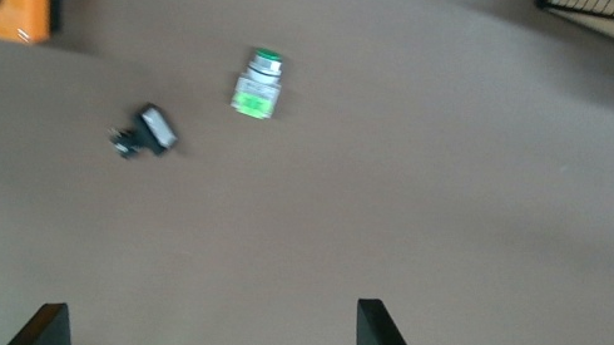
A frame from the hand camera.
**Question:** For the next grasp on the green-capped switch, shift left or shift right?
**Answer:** Right.

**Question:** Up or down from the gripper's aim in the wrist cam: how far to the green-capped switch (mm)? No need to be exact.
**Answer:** 74 millimeters up.

